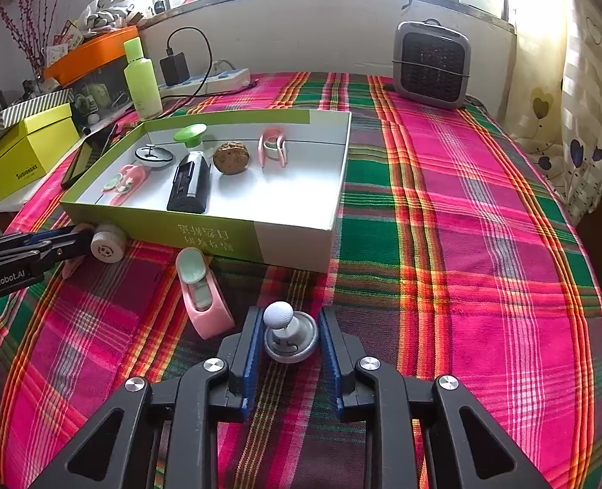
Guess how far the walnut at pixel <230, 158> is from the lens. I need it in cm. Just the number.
19.7
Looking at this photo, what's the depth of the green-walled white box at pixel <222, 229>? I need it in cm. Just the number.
13.4
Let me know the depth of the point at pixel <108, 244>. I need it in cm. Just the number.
14.6
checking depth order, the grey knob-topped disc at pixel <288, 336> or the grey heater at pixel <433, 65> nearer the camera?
grey knob-topped disc
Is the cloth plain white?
No, the cloth is a multicoloured plaid with a lot of pink and green.
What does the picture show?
A black gripper grasps a small knobbed object in front of an open box of small items on a plaid cloth.
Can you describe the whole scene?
A robot gripper holds a small grey object with a round knob over a surface covered in bright plaid cloth. An open box with a few small items sits behind it, and a second gripper reaches in from the left. A dark-fronted heater or speaker-like device stands at the back near a patterned curtain.
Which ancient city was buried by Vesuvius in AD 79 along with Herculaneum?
Pompeii
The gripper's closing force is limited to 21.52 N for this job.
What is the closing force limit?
The closing force is limited to 21.52 N.
